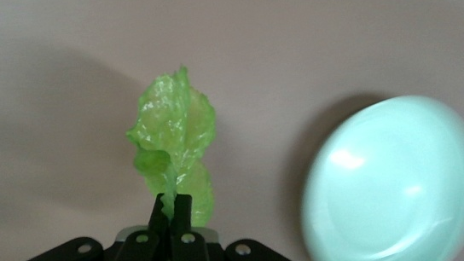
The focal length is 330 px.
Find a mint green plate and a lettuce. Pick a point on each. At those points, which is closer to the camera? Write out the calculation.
Mint green plate: at (383, 210), depth ≈ 34.6 cm
Lettuce: at (172, 131), depth ≈ 17.4 cm
Comparison: 17.4 < 34.6
Closer: lettuce
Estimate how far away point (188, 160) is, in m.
0.187
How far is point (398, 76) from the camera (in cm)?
35.1
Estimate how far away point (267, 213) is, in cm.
32.3
